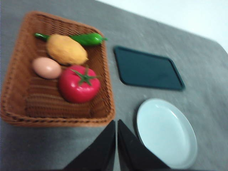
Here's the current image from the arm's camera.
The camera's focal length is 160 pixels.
Question: Tell me how the hand must move, in its own frame, to be at the orange fruit located at x=66, y=53.
[A] left: 11.4 cm; up: 1.1 cm; forward: 26.1 cm
[B] right: 11.4 cm; up: 1.1 cm; forward: 26.1 cm
Answer: [A] left: 11.4 cm; up: 1.1 cm; forward: 26.1 cm

Question: How much approach distance remains between the fingertips and the tomato located at x=79, y=84?
[A] 39.1 cm
[B] 81.7 cm
[C] 18.7 cm
[D] 170.9 cm
Answer: [C] 18.7 cm

Question: Is the gripper to the left of the tomato located at x=79, y=84 in the image?
[A] No
[B] Yes
Answer: [A] No

Question: How far is it, along the gripper's heading, from the fingertips to the egg located at x=47, y=68?
[A] 22.4 cm
[B] 10.7 cm
Answer: [A] 22.4 cm

Question: hmm, the egg located at x=47, y=68... left of my hand or right?
[A] right
[B] left
Answer: [B] left

